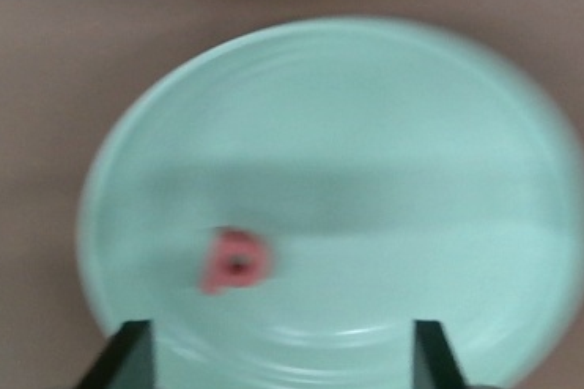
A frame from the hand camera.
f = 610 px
Question: Tell the distance of the fingers tips to the salmon letter.
Answer: 98 mm, roughly.

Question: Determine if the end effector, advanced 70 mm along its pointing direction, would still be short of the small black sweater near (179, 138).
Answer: I can't find the small black sweater in this picture.

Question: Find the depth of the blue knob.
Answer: There isn't a blue knob in this view.

